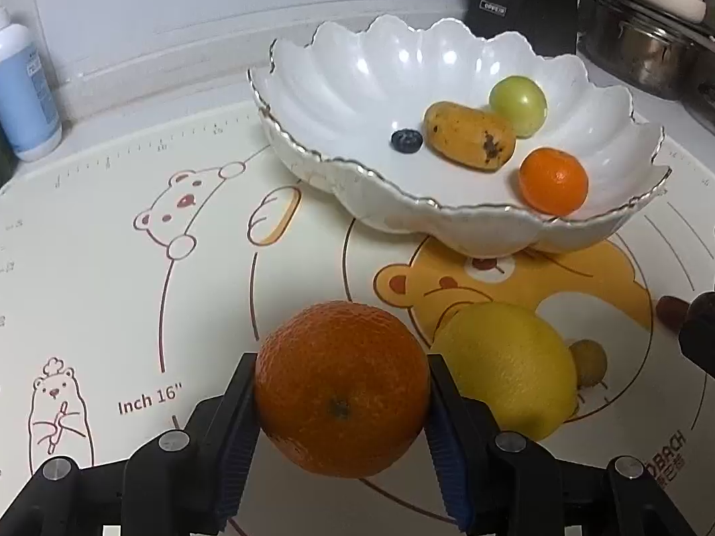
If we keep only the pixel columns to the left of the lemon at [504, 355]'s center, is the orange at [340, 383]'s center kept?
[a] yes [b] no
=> [a]
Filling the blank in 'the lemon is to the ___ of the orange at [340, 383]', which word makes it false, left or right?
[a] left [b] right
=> [a]
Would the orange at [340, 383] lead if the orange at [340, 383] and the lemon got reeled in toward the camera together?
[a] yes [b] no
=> [a]
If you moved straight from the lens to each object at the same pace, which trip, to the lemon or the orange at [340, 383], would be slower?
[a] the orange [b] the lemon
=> [b]
